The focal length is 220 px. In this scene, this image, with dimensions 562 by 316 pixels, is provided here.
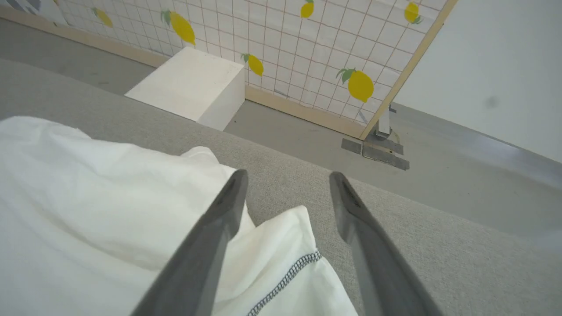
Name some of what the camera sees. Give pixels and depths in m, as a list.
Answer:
- white box (188, 87): 0.619 m
- garment (281, 245): 0.154 m
- lemon-patterned screen (307, 57): 0.628 m

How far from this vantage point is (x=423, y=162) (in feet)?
2.583

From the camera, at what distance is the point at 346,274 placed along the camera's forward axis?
18.6cm

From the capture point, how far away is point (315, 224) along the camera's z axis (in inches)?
8.30

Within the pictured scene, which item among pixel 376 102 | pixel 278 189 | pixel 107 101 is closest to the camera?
pixel 278 189

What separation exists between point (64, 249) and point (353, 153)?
744mm

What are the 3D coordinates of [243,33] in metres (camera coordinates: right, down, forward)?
(-0.111, -0.370, 0.632)

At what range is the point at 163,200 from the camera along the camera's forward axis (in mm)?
164

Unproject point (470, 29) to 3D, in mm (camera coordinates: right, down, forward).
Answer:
(547, -375, 596)

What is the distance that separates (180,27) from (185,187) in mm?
727

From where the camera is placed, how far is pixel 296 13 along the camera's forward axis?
547 millimetres

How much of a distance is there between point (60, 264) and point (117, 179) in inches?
2.91

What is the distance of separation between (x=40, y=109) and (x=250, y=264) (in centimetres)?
31.5

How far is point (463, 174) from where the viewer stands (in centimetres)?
78.2

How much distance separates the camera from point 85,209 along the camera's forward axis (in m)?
0.161

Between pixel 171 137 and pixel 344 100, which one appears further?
pixel 344 100

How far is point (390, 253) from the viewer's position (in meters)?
0.066

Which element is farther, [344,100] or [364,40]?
[344,100]
